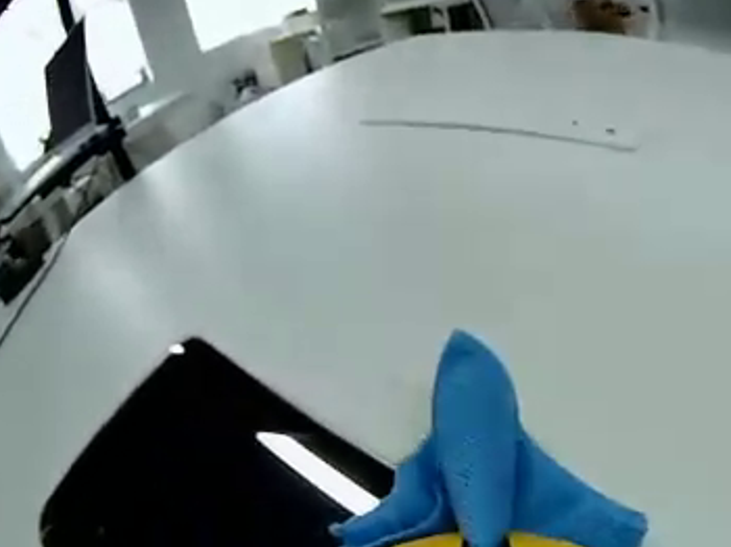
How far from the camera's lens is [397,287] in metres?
0.229

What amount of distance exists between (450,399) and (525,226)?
6.10 inches

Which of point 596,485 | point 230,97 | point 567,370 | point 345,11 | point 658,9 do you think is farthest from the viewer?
point 230,97

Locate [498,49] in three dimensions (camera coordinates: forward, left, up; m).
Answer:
(0.709, -0.216, 0.419)

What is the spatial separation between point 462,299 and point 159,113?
231.4 centimetres

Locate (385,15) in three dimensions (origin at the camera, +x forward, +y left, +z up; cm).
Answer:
(320.5, -4.3, 213.1)

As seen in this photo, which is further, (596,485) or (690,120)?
(690,120)

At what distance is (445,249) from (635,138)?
0.208 meters

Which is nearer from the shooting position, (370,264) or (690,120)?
(370,264)

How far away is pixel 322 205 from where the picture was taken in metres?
0.334

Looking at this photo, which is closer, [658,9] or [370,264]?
[370,264]

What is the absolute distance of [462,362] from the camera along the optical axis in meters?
0.122

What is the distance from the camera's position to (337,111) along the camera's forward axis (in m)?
0.566

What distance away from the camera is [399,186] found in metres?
0.322

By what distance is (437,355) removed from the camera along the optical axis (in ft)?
0.601

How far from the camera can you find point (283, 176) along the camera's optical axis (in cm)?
41.7

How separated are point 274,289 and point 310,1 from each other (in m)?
5.747

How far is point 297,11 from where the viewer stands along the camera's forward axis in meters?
3.963

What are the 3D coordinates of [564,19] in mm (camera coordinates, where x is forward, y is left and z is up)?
(1640, -819, 1210)

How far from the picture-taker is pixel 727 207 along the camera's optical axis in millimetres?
206

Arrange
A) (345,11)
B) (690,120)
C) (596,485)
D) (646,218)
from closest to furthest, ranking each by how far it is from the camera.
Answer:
(596,485)
(646,218)
(690,120)
(345,11)

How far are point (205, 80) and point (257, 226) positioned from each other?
5.050 meters

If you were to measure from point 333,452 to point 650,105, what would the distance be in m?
0.437
